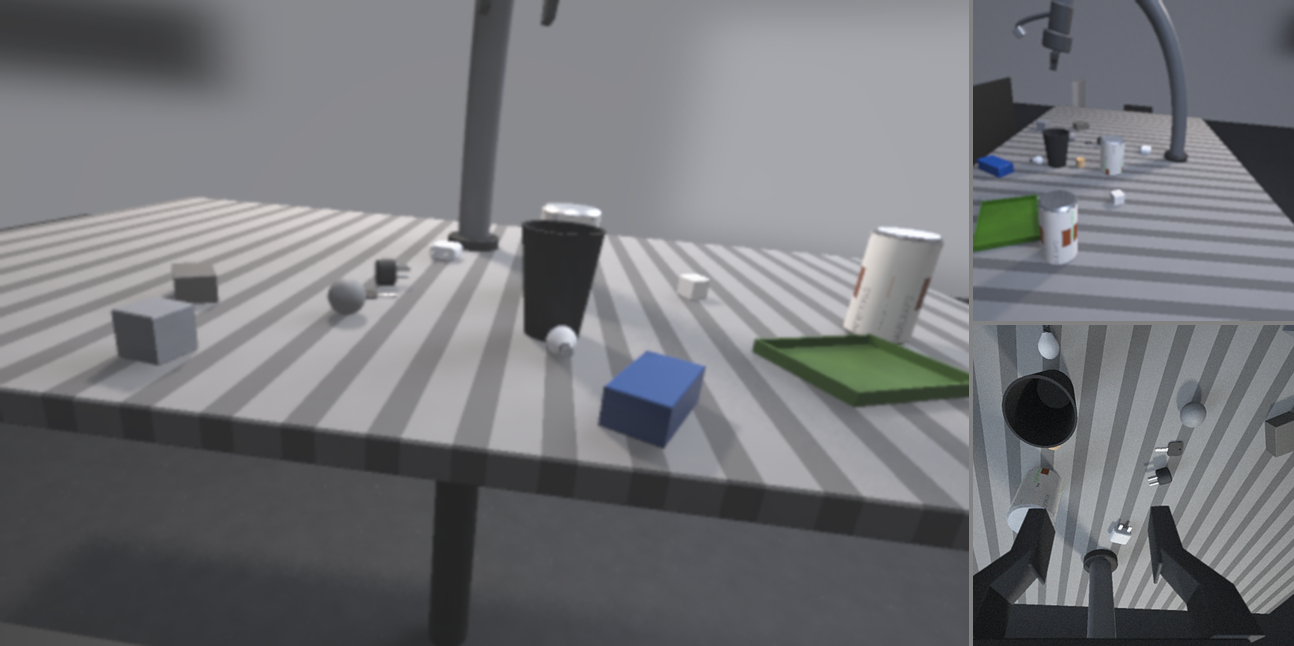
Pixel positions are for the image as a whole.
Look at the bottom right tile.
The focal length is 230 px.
How far must I push the gripper forward so the fingertips line up with the plug near (1121, 534)?

Looking down the gripper's axis, the fingertips are behind the plug near (1121, 534) by 207 mm.

Report the distance the can near (1035, 495) lies ahead of the fingertips along the gripper's heading.

Along where the gripper points, the separation between its tips and the can near (1035, 495) is 168 mm.

How far ahead of the fingertips is the charger near (1161, 477), measured along the gripper's pointing direction?

Projected onto the approach axis, the distance from the fingertips to the charger near (1161, 477) comes to 233 mm.

Do you know how far the fingertips are from the cup near (1041, 408)?

The gap between the jaw tips and the cup near (1041, 408) is about 280 mm.

